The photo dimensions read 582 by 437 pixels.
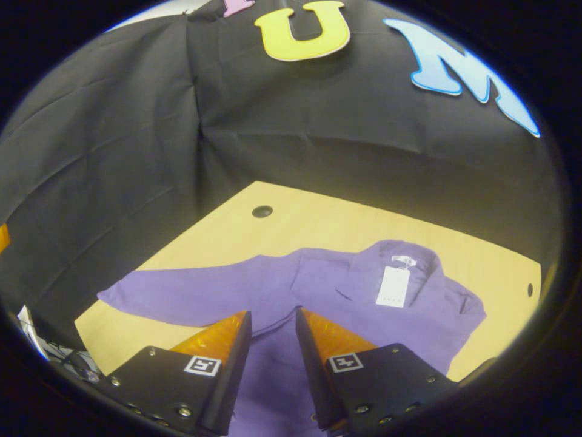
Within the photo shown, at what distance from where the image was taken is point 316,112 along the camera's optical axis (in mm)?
441

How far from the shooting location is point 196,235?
446 mm

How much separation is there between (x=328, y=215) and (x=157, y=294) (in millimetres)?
429

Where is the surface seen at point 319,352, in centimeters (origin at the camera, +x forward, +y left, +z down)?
(8.1, -1.7, 8.0)

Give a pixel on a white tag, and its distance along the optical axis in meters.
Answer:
(392, 285), 0.277 meters

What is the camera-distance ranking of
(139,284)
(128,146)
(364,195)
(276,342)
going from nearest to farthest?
(276,342)
(139,284)
(364,195)
(128,146)

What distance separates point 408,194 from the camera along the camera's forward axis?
0.426 meters

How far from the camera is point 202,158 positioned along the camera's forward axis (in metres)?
0.898

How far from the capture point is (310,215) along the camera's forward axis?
480 millimetres

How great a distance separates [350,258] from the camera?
1.067 feet

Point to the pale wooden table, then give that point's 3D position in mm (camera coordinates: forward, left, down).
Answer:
(307, 224), at (448, -39, 17)

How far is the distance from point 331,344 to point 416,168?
44.8 centimetres

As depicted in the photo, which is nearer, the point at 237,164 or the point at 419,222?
the point at 419,222

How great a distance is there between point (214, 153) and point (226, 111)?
24.7 cm

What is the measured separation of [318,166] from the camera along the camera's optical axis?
544 millimetres

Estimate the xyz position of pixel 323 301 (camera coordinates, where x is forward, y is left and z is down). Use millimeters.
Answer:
(267, -51, 141)

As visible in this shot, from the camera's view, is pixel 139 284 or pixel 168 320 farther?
pixel 139 284

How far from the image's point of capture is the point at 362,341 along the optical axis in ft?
0.290

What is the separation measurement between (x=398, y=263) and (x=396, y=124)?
33.2cm
